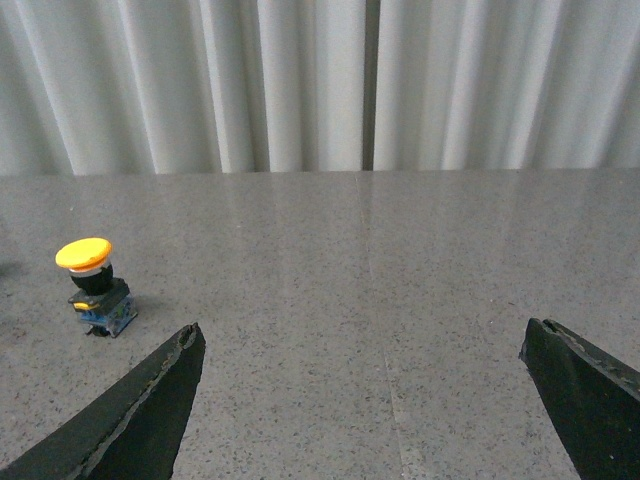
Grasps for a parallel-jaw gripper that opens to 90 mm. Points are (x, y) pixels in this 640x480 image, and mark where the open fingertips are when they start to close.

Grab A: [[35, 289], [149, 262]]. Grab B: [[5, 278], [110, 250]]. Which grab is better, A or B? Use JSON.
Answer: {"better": "A", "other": "misses"}

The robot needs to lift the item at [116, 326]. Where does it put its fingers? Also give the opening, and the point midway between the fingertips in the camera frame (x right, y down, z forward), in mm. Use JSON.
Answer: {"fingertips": [[53, 296], [134, 270]], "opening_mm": 60, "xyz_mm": [-180, 31, 317]}

